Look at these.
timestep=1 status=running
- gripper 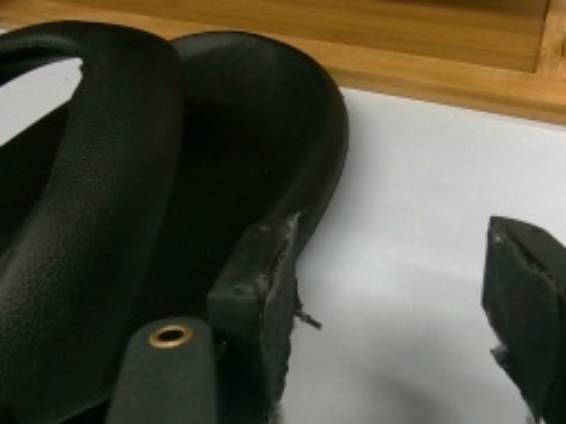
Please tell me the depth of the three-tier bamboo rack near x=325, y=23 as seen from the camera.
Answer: 25.2 cm from the camera.
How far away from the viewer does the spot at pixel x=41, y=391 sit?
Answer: The depth is 9.0 cm.
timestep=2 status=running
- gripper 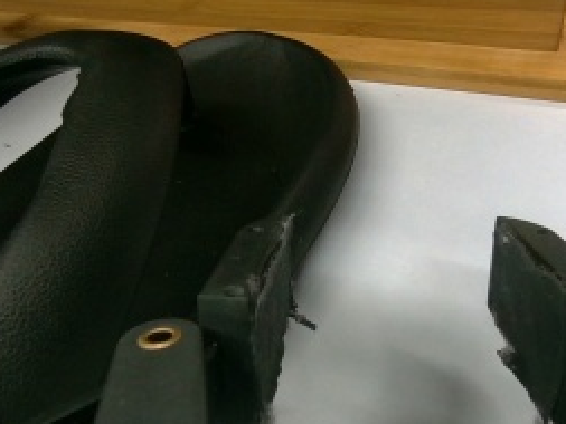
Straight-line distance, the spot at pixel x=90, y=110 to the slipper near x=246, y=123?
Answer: Estimated: 6.6 cm.
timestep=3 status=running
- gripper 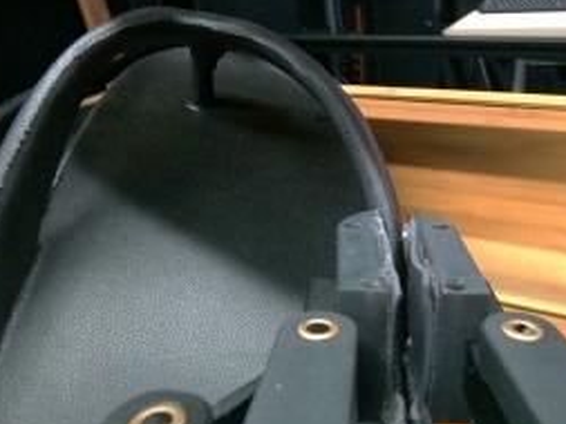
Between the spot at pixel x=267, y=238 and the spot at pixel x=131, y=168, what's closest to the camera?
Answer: The closer one is the spot at pixel x=267, y=238.
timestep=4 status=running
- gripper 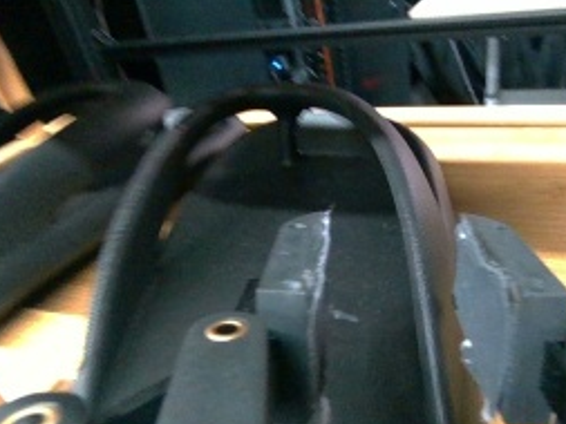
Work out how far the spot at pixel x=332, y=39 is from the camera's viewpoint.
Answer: Looks like 105.2 cm.
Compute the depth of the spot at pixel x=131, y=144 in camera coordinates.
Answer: Close to 24.1 cm.
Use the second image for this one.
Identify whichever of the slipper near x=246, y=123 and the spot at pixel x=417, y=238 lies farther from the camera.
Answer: The slipper near x=246, y=123 is farther.
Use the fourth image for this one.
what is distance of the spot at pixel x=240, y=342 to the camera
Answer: 7.0 cm.
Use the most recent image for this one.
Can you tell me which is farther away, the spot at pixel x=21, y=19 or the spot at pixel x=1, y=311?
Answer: Farther: the spot at pixel x=21, y=19
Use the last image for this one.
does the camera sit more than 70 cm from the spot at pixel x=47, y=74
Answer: yes
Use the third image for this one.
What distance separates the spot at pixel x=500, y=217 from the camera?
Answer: Somewhere near 20.9 cm.
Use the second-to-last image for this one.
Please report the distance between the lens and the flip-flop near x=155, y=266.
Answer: I'd say 18.5 cm.
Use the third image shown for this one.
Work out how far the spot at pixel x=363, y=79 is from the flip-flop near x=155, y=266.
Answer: Roughly 185.1 cm.
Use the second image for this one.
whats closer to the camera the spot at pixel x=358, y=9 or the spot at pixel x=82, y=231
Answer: Going with the spot at pixel x=82, y=231.
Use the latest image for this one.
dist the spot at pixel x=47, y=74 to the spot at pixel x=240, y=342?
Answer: roughly 145.1 cm
